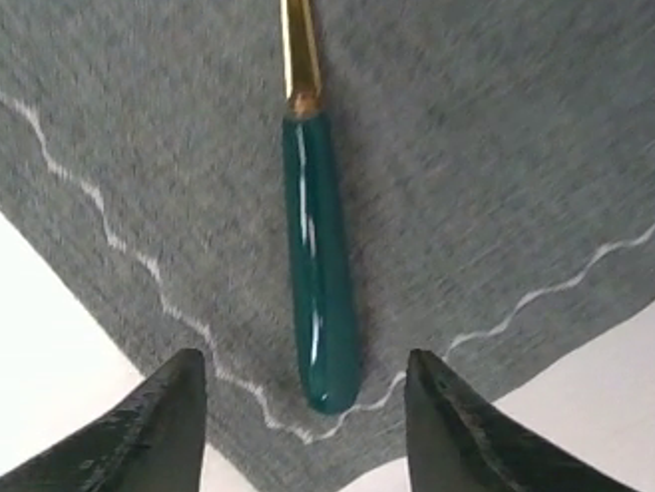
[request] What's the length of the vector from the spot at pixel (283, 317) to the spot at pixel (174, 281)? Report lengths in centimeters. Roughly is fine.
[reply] 3cm
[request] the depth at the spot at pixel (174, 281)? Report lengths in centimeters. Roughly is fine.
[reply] 20cm
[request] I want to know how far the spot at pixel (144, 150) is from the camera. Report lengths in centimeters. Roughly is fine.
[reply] 19cm
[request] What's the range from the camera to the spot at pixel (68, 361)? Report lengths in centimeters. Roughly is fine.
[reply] 21cm
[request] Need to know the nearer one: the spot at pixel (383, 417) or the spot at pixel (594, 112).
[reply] The spot at pixel (594, 112)
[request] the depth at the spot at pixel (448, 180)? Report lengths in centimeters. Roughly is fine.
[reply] 20cm
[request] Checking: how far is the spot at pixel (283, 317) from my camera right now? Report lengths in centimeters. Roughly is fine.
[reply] 21cm
